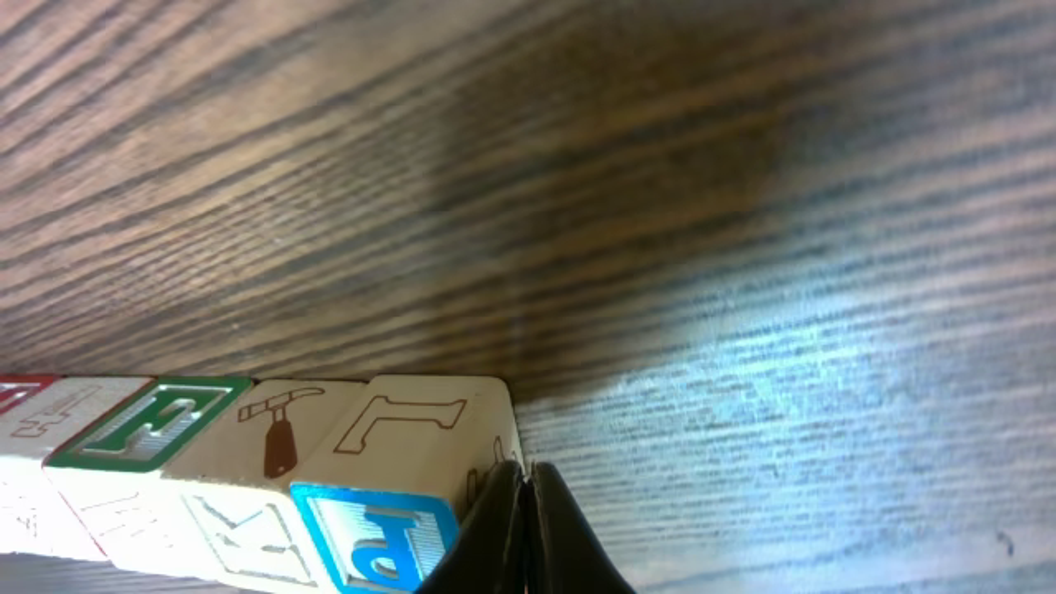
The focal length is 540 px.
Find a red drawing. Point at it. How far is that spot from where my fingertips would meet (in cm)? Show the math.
Where the fingertips would meet: pixel (522, 490), depth ≈ 9.5 cm
Red drawing: pixel (383, 410), depth ≈ 10.2 cm
Forward = object depth − fingertip depth = 10.2 − 9.5 = 0.7 cm
Right of the fingertips ≈ -2.6 cm
Down from the fingertips ≈ -1.3 cm
Distance = √(forward² + right² + down²) = √(0.7² + (-2.6)² + (-1.3)²) = 3.0 cm
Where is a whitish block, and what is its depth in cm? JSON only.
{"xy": [390, 477], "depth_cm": 8.5}
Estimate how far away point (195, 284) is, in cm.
11.3
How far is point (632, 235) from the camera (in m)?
0.09
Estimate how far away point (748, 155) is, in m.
0.08
